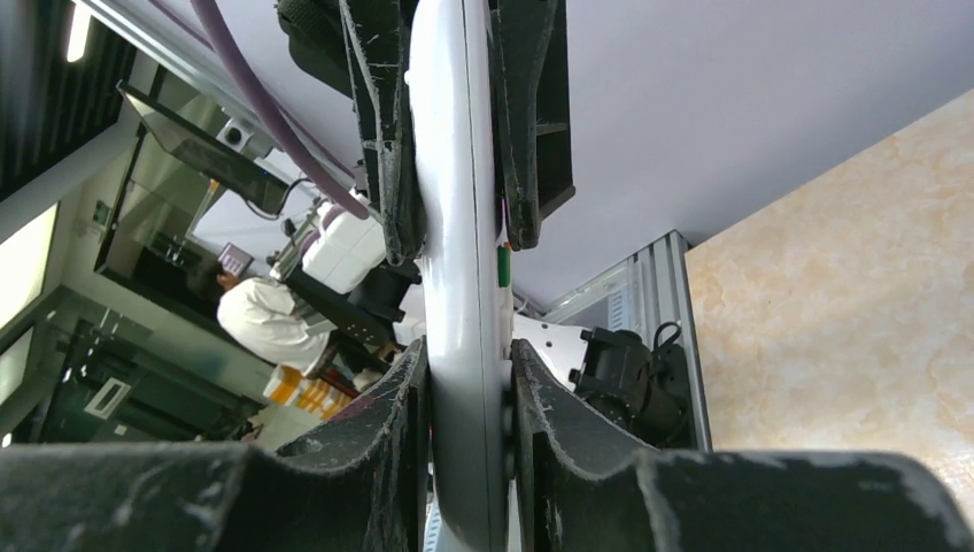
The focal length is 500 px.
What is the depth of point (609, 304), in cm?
77.1
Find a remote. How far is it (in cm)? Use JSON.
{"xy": [458, 288], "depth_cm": 10.9}
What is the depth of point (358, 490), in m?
0.052
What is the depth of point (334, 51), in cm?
24.7
